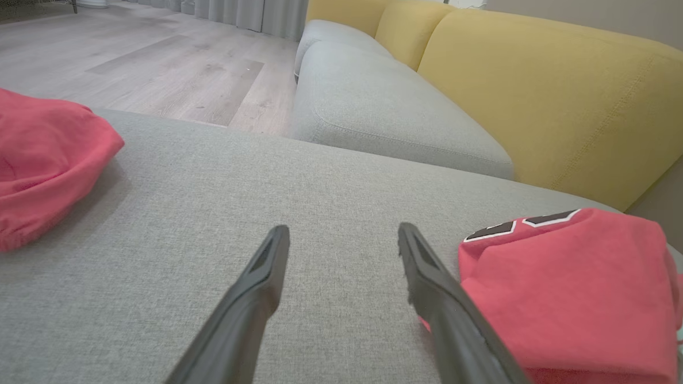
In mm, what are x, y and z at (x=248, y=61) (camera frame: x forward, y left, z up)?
(2139, 695, 974)

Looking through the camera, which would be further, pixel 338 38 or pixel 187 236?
pixel 338 38

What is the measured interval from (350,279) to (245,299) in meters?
0.153

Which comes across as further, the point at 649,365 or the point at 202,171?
the point at 202,171

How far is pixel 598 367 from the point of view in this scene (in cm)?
13.2

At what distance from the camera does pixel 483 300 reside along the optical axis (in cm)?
17.9

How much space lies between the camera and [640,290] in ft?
0.484

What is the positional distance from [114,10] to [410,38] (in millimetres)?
2705

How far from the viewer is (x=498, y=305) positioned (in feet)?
0.565

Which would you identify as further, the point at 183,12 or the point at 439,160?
the point at 183,12

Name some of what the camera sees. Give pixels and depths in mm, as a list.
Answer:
- wood floor [146, 64]: 1582 mm

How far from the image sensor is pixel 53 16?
1959mm

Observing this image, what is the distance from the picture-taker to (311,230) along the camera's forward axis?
0.249 m

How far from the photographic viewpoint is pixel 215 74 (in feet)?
5.674

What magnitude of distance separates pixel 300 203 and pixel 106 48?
212.2 cm

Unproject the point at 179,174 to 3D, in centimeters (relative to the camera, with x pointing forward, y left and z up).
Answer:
(27.4, 15.8, 1.7)

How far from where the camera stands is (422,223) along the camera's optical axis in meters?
0.294

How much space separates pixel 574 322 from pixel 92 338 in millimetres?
269
